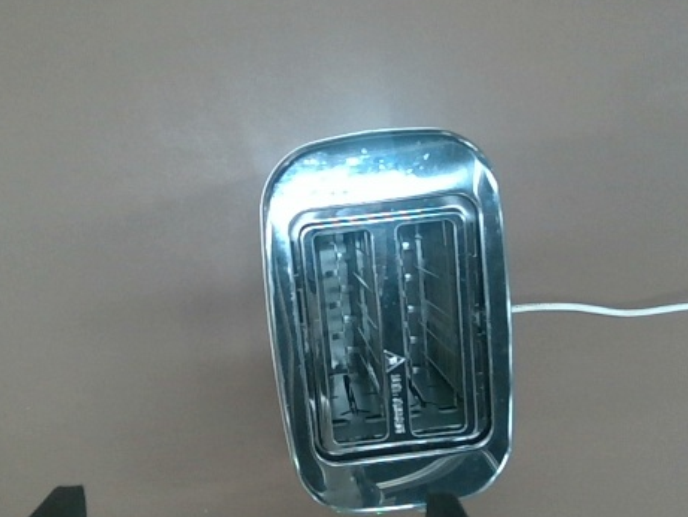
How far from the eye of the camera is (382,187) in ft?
1.186

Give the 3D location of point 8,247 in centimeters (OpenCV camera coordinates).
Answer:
(-31.5, -1.1, 51.9)

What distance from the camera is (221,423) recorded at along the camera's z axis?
0.553m

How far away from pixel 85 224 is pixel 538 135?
42.7 cm

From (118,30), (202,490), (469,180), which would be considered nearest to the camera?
(469,180)

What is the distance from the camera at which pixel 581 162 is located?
55.9 centimetres

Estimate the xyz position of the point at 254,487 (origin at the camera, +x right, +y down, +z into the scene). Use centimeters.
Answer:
(-9.0, 23.1, 56.2)

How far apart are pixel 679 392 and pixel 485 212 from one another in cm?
36.7

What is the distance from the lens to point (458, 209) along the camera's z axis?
36.8cm

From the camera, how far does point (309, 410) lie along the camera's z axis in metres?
0.373

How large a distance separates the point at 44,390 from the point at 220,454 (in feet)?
0.601

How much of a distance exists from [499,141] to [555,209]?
0.085 metres

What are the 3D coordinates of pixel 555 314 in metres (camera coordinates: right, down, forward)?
(0.204, 0.055, 0.571)

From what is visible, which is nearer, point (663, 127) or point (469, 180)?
point (469, 180)

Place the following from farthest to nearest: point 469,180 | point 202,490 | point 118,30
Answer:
point 202,490 > point 118,30 > point 469,180

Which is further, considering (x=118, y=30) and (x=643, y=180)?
(x=643, y=180)

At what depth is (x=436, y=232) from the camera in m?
0.408

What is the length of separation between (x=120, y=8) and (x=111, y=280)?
24.4 cm

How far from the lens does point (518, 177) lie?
21.87 inches

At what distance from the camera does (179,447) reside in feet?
1.808

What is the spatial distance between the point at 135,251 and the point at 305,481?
277 millimetres

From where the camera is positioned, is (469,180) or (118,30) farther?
(118,30)

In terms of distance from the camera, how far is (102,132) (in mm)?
518
